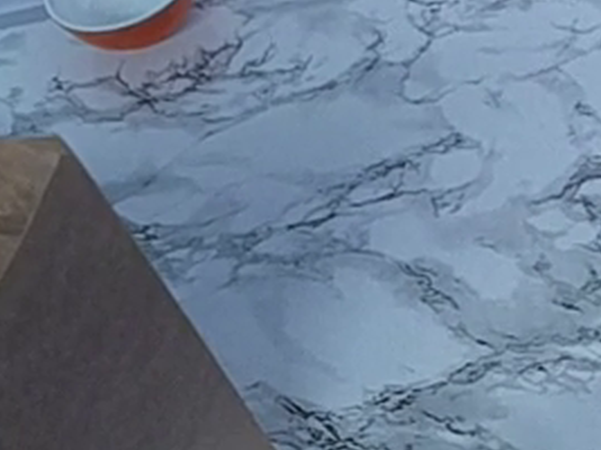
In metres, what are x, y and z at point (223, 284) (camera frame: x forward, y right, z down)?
(0.461, -0.045, 0.035)

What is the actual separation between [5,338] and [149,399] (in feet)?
0.234

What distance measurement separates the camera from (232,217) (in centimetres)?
48.2

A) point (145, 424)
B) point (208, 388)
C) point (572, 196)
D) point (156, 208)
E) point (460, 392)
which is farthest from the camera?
point (156, 208)

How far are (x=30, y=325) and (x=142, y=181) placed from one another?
38.1 centimetres

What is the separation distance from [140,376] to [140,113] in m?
0.381

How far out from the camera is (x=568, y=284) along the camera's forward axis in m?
0.430

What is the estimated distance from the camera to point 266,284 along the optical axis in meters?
0.457

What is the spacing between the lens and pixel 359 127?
505 millimetres

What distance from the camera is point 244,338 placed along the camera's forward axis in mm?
441

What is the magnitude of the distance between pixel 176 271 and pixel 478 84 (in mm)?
233

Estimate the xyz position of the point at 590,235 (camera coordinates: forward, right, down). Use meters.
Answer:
(0.442, 0.173, 0.008)

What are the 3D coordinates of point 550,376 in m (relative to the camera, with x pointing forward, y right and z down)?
(0.405, 0.137, 0.082)

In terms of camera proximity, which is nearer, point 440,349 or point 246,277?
point 440,349

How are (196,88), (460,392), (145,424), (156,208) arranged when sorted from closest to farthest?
(145,424) < (460,392) < (156,208) < (196,88)

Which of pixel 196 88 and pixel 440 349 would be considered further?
pixel 196 88

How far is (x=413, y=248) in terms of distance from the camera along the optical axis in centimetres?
45.6

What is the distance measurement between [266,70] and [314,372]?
0.223m

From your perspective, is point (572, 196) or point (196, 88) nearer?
point (572, 196)

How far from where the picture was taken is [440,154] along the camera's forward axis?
48.6 cm

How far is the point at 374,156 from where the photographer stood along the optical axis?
0.492m

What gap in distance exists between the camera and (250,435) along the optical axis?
0.289m

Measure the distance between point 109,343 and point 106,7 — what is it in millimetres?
452
